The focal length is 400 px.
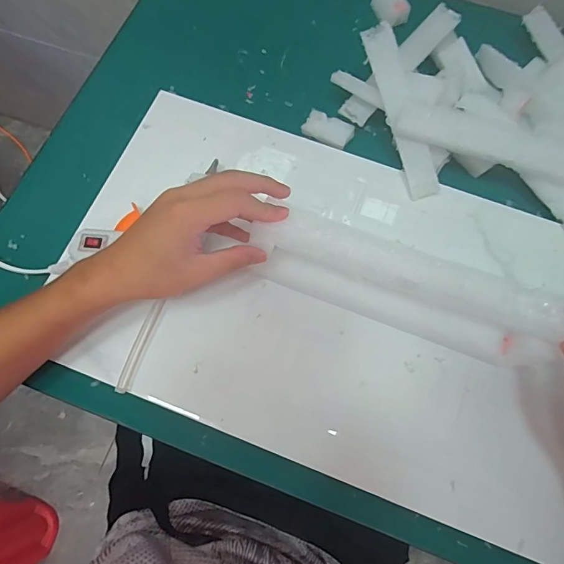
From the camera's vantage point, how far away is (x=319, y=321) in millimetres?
370

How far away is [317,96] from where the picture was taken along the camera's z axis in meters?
0.46

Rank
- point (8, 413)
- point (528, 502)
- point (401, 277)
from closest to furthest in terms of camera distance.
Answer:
point (401, 277)
point (528, 502)
point (8, 413)

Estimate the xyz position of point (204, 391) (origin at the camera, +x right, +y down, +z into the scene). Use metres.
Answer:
(-0.067, 0.095, 0.352)

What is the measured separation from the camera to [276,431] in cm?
35.1

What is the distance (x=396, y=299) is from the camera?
1.079 ft

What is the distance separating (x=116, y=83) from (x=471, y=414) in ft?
1.63

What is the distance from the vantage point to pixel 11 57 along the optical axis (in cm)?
114.4

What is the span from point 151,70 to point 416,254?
0.37m

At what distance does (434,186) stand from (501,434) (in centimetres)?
23.5

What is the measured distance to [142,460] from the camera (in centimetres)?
48.4

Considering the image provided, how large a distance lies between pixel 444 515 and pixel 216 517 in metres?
0.24

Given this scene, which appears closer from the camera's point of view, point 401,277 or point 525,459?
point 401,277

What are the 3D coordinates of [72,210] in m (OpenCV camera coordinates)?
(-0.210, -0.072, 0.406)

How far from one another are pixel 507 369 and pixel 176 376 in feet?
0.94

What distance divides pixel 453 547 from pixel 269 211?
1.006 feet

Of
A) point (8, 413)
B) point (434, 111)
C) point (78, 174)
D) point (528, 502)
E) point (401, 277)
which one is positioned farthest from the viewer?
point (8, 413)

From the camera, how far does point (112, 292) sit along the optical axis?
0.964 feet

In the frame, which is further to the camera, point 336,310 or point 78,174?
point 78,174

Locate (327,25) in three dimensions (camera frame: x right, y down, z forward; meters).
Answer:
(0.056, -0.313, 0.493)

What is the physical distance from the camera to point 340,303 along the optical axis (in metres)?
0.36

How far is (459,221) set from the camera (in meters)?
0.41

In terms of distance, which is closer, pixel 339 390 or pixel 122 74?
pixel 339 390
